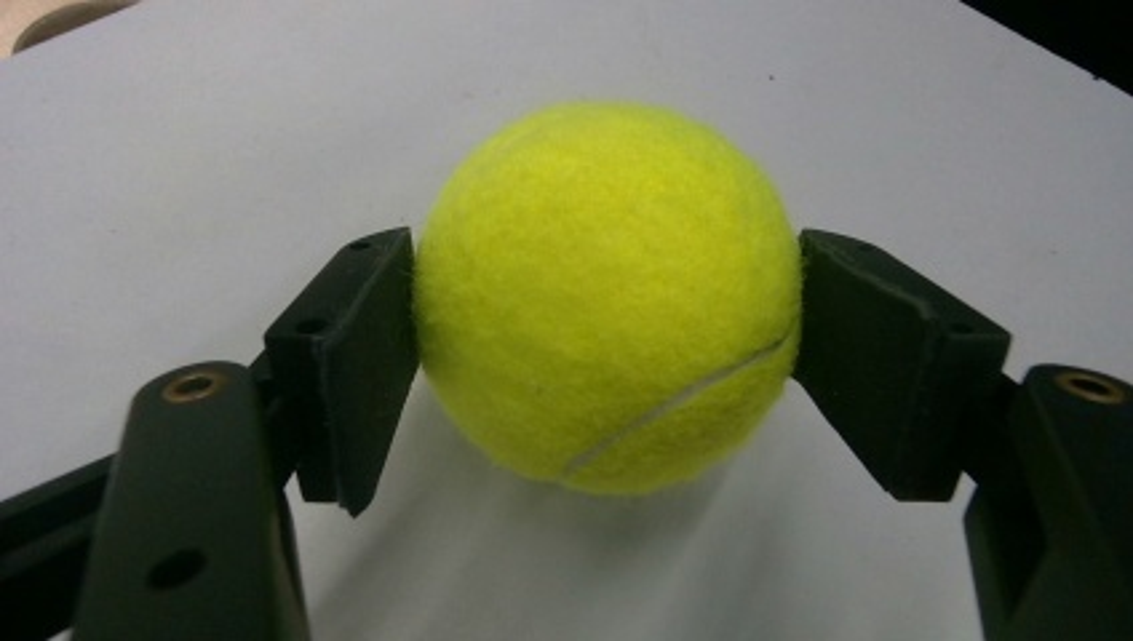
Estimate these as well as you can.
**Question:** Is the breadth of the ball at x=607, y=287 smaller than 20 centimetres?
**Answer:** yes

